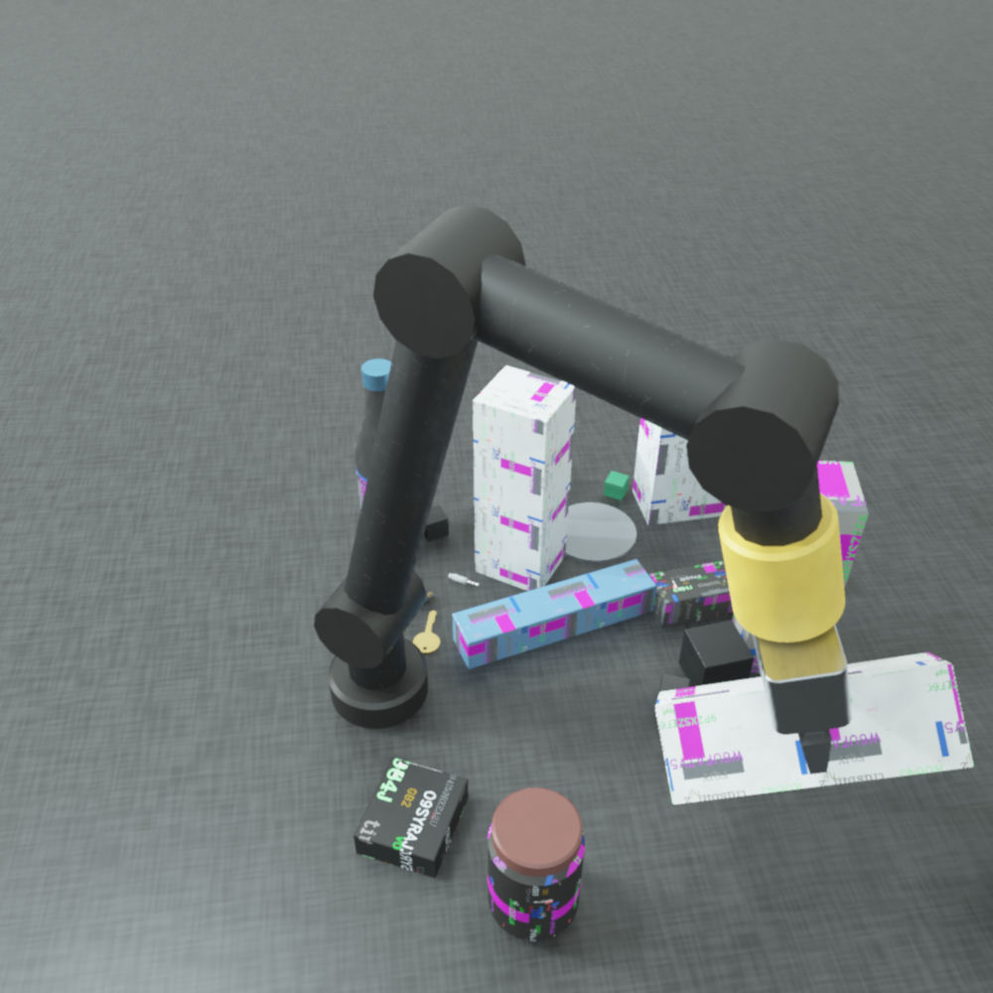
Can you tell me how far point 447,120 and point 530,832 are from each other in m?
1.722

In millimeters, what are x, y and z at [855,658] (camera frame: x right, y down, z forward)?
(349, 158, 977)

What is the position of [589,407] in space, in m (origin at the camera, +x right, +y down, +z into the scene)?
(0.120, -0.115, 1.301)

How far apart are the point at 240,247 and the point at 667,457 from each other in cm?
91.0

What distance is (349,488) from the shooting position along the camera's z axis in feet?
3.850

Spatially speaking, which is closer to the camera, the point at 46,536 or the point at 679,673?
the point at 679,673

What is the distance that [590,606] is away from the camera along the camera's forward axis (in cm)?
97.9

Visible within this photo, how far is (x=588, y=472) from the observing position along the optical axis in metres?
1.198

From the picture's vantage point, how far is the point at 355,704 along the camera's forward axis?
89.2 centimetres

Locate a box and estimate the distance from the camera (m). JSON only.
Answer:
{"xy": [756, 759], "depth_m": 0.701}

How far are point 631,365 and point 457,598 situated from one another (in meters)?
0.517

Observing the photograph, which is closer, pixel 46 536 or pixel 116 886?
pixel 116 886

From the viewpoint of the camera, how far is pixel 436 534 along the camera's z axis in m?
1.102

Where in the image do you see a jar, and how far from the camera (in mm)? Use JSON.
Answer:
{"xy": [534, 863], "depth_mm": 696}

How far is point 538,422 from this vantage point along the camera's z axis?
904 millimetres

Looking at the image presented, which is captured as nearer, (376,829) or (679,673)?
(376,829)

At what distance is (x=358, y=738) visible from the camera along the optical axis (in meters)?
0.903

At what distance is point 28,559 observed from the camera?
1079 millimetres

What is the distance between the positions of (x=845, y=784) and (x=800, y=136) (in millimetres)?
1553
